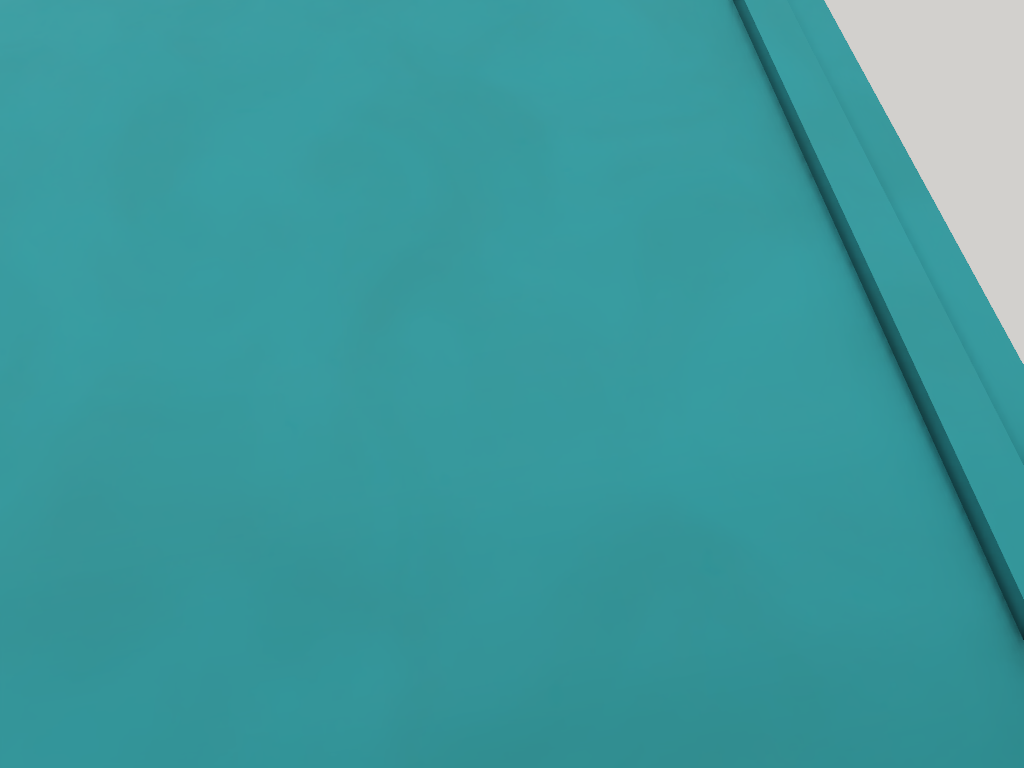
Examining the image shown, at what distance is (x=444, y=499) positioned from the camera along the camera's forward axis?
0.500 m

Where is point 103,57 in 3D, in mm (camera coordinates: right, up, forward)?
(-736, 588, 703)

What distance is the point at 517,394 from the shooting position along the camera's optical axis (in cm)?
54.0

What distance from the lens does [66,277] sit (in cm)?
58.1

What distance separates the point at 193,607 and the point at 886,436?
0.910 meters

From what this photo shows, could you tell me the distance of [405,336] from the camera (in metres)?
0.561

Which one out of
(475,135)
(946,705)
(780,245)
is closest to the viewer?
(946,705)

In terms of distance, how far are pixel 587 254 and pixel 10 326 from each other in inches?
33.23

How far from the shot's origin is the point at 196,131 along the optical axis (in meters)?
0.659

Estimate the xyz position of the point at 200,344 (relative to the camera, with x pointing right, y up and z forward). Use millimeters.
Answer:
(-443, 56, 554)

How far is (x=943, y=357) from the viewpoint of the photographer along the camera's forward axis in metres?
0.540

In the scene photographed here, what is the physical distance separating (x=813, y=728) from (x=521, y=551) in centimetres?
37.5

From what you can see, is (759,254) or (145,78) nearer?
(759,254)

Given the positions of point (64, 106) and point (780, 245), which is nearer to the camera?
point (780, 245)

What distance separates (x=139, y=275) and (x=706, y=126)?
37.08 inches

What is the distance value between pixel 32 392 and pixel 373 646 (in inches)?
22.82

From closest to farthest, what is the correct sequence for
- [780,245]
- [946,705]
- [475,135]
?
[946,705] → [780,245] → [475,135]

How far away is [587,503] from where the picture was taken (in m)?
0.501

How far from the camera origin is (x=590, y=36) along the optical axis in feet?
2.400

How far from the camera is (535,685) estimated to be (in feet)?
1.462

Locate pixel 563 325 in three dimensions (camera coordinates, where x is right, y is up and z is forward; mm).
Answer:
(75, 85, 569)

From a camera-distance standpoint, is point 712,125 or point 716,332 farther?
point 712,125

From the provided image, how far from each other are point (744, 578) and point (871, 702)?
0.588ft
